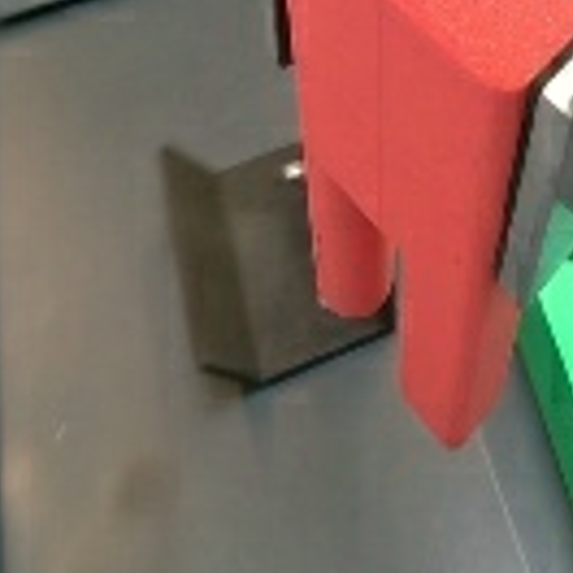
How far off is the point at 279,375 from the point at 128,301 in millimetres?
103

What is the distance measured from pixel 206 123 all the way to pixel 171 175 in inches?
2.94

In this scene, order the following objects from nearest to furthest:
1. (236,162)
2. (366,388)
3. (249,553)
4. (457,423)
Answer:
(457,423)
(249,553)
(366,388)
(236,162)

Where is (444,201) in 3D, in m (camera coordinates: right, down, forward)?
(0.031, -0.012, 0.129)

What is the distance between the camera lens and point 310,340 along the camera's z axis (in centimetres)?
37.7

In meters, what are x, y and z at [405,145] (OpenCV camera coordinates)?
(0.023, -0.021, 0.130)

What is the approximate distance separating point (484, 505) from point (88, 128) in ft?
1.05

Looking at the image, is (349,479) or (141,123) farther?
(141,123)

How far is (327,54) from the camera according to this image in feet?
0.46

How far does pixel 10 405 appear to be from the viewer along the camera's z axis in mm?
394

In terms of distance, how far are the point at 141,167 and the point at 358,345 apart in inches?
7.00

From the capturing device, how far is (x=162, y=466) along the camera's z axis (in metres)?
0.37

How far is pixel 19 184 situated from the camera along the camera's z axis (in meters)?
0.47

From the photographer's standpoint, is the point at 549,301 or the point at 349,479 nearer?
the point at 549,301

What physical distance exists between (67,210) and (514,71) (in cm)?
38.8

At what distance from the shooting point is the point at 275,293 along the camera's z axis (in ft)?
1.29

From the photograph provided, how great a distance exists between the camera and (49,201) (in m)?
0.46

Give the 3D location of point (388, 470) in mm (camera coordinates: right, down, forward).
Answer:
(53, 71, 346)

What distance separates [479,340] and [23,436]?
0.30 m

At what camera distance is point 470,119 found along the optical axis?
0.11 metres

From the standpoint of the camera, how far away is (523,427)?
345 mm

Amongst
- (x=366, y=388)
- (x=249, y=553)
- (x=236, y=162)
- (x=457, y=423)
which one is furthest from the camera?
(x=236, y=162)

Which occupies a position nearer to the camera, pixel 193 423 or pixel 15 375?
pixel 193 423
